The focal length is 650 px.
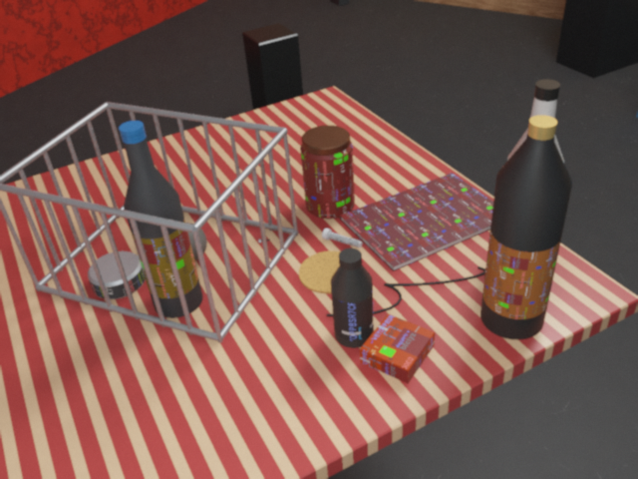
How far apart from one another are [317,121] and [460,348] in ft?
2.355

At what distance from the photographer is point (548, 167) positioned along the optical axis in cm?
74.5

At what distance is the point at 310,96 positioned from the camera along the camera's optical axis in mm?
1544

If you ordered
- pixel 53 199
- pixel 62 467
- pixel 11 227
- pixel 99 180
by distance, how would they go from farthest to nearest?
pixel 99 180 → pixel 11 227 → pixel 53 199 → pixel 62 467

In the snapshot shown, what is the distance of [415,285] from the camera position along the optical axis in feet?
3.253

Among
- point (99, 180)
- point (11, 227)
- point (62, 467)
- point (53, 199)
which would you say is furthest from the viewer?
point (99, 180)

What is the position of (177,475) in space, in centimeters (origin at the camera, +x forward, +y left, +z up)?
(76.2, 16.6, -27.7)

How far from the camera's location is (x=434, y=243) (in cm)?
105.5

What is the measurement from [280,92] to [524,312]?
5.905ft

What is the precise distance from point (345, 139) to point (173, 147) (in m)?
0.476

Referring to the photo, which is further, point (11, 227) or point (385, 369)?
point (11, 227)

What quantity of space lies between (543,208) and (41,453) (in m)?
0.676

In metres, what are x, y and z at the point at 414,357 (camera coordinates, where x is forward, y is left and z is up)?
(0.843, -0.124, -0.154)

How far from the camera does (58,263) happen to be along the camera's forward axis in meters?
1.071

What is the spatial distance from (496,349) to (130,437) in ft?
1.615

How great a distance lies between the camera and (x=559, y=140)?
2500mm

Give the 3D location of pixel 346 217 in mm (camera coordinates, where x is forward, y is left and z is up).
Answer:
(1131, -48, 39)

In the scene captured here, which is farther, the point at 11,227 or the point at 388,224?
the point at 388,224

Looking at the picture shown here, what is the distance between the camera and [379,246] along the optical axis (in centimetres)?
105.9

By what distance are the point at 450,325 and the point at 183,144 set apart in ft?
1.730

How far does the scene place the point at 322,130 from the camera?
3.629ft

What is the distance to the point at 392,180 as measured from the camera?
123.2 centimetres

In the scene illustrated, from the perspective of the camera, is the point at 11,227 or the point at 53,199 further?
the point at 11,227
